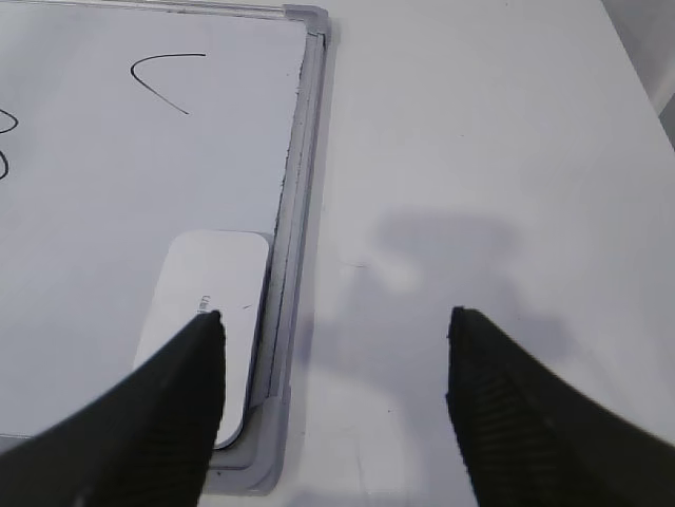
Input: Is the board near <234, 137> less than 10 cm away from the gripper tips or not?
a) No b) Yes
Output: a
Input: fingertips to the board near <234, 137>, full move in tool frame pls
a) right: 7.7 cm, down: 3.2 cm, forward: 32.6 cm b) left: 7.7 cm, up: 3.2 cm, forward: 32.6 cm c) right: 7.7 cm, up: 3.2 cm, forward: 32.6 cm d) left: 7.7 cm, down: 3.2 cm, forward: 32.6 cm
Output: d
